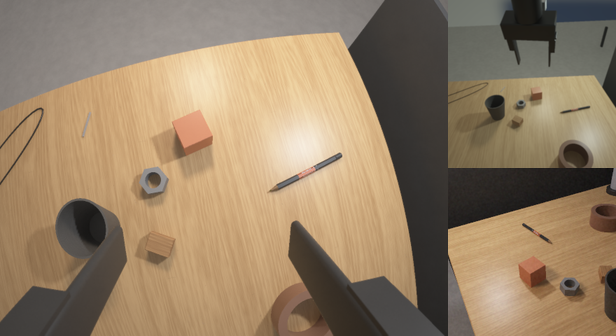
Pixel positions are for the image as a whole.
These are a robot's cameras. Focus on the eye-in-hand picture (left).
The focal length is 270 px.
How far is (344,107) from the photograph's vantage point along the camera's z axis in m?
0.463

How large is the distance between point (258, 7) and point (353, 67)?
4.117ft

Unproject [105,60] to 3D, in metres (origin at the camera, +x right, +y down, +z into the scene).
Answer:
(-0.660, -0.608, 1.332)

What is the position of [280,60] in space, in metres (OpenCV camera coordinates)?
(0.109, -0.203, 0.473)

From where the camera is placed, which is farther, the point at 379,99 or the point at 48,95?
the point at 379,99

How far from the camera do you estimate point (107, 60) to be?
133.3 centimetres

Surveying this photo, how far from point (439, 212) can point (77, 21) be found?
6.441ft

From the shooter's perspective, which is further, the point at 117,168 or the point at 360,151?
the point at 360,151

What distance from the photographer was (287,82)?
0.464 metres

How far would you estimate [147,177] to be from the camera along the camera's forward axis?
0.407 m

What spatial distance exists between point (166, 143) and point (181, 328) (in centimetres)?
30.3

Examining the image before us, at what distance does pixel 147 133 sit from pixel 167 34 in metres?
1.197

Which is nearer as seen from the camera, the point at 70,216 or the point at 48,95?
the point at 70,216

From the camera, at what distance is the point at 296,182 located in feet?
1.413

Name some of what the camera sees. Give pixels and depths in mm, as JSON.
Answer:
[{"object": "pencil", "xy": [306, 172], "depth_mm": 426}, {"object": "cup", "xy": [83, 227], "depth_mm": 375}, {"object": "block", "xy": [160, 244], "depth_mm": 377}, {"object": "nut", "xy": [147, 176], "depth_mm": 405}, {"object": "cube", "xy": [192, 132], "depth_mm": 388}]

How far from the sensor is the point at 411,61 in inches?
16.08

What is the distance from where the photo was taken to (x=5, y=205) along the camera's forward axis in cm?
38.9

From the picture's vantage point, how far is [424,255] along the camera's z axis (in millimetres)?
469
